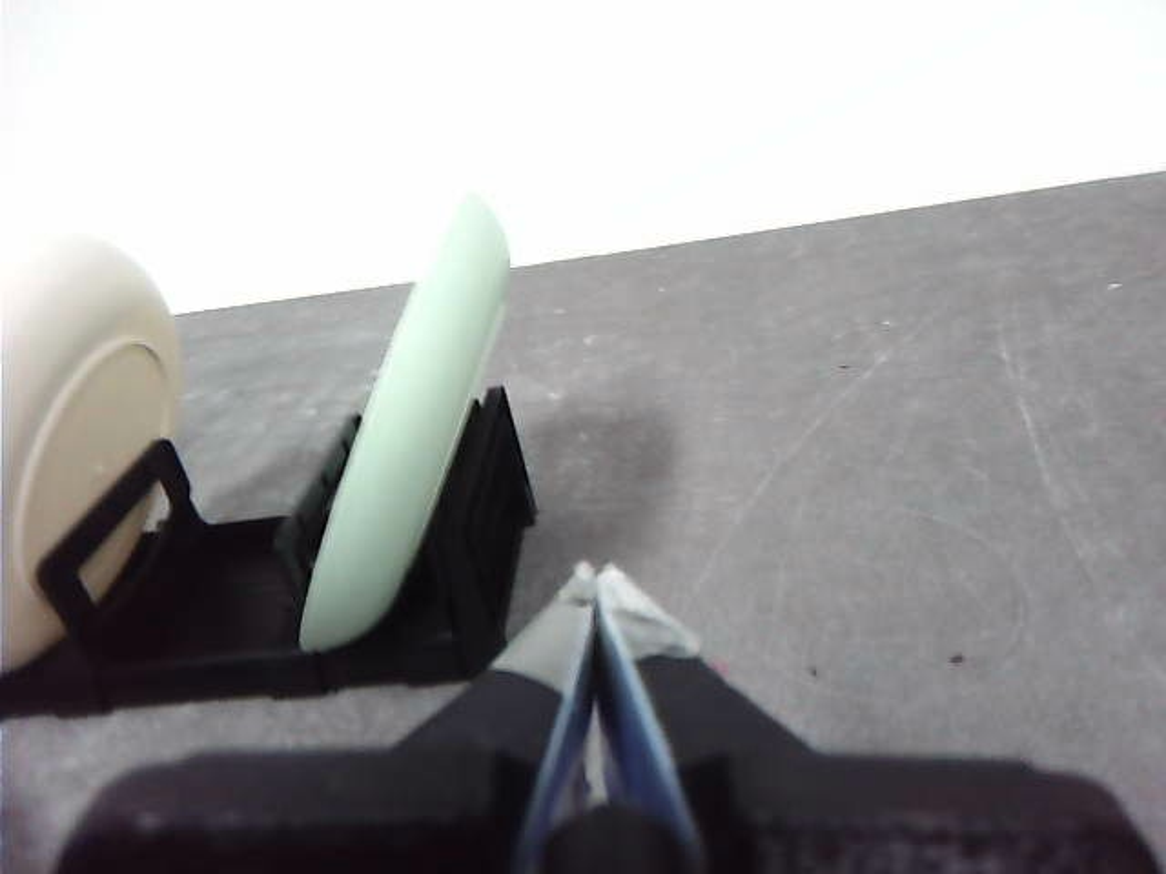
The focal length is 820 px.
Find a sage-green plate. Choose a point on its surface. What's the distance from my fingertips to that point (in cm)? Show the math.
Where the fingertips would meet: pixel (596, 593), depth ~ 13.4 cm
Sage-green plate: pixel (412, 430), depth ~ 25.7 cm
Ahead = object depth - fingertip depth = 25.7 - 13.4 = 12.3 cm
Right of the fingertips ~ -5.8 cm
Down from the fingertips ~ -2.7 cm
Total distance = sqrt(ahead**2 + right**2 + down**2) = sqrt(12.3**2 + (-5.8)**2 + (-2.7)**2) = 13.9 cm
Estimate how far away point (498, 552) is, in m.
0.367
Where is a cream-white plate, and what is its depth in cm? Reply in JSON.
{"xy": [73, 419], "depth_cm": 32.8}
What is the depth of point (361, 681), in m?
0.349
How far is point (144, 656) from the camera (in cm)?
37.5
